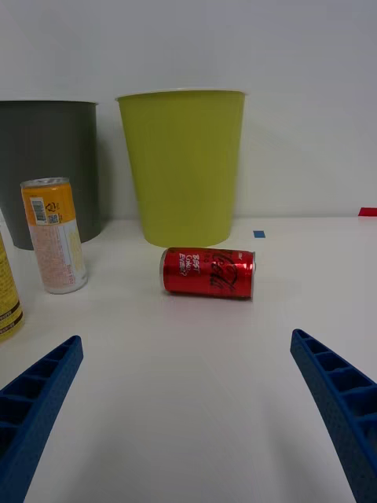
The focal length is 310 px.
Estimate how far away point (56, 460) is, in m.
0.188
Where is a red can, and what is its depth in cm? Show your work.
Pixel: (207, 273)
Endpoints: (163, 270), (253, 276)
Apparent size = √((253 − 163)² + (276 − 270)²) = 90 px
Actual size ≈ 10.0 cm
Depth = focal length × actual size / apparent size = 310 × 10.0 / 90 = 34.4 cm
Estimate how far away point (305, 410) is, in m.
0.215
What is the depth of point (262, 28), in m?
0.523
